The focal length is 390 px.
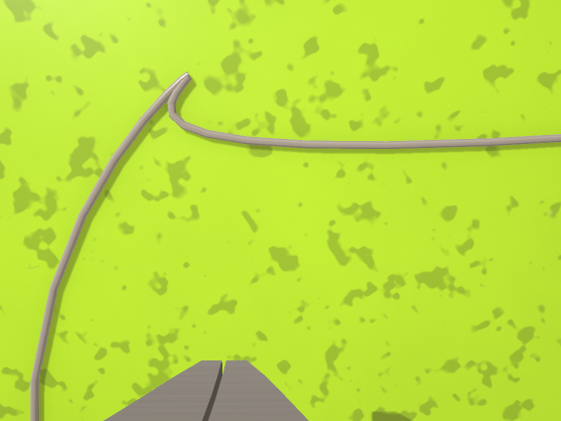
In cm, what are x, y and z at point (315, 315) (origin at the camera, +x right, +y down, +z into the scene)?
(1.5, 4.7, 17.4)

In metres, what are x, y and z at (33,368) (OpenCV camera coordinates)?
(-0.110, 0.070, 0.172)

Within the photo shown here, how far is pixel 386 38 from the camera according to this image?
0.15 metres

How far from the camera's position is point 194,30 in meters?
0.15

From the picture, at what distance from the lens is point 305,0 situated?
5.98 inches

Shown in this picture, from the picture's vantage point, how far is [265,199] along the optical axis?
0.17 meters

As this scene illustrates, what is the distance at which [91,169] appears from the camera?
16.1 cm

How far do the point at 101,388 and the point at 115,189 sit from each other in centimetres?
9.2

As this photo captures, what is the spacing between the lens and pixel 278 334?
17.5 cm

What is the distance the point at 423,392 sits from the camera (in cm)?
18.2

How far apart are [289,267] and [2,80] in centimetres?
14.0

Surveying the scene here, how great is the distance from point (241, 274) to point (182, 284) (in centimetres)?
2.6

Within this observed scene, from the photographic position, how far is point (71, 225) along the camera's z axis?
164 mm

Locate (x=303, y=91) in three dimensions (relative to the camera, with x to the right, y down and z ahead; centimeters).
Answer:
(0.9, -4.8, 15.8)

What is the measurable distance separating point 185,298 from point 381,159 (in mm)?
104

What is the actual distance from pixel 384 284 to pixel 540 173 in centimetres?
8.1

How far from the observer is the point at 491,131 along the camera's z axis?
0.16 m
